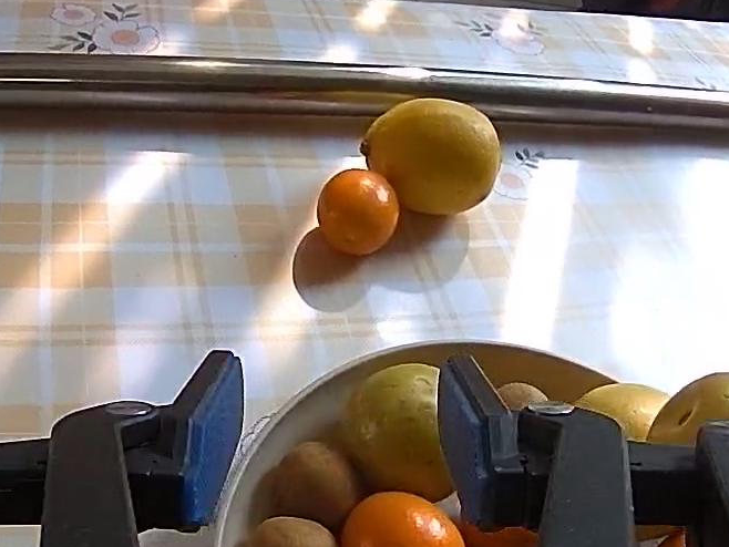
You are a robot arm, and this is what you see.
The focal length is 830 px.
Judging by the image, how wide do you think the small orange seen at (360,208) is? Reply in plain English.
The true width of the small orange seen at (360,208) is 0.035 m.
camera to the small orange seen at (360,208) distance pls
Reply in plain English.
From where the picture was taken, the small orange seen at (360,208) is about 0.353 m away.
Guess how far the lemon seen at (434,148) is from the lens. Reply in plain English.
The lemon seen at (434,148) appears at a camera distance of 0.374 m.
